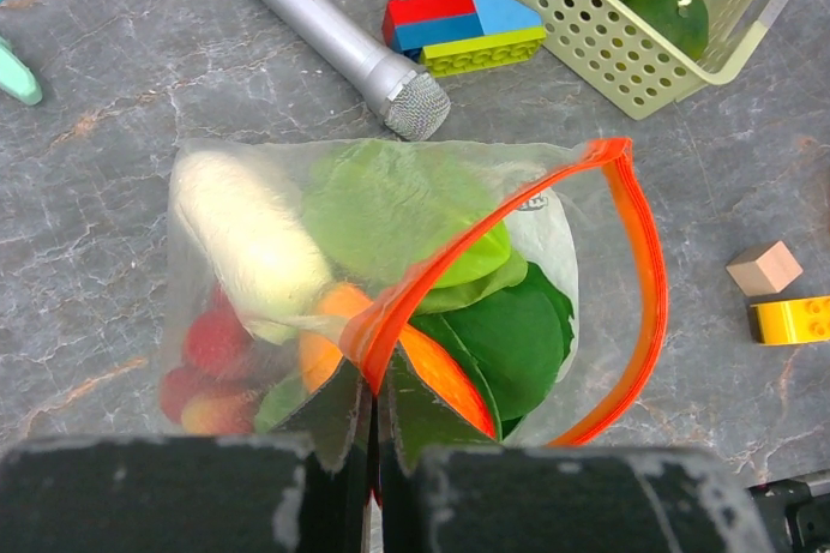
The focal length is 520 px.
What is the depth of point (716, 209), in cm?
42.1
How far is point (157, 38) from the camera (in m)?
0.371
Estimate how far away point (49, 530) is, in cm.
3.0
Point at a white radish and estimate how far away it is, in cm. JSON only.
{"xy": [232, 210], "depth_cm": 22.2}
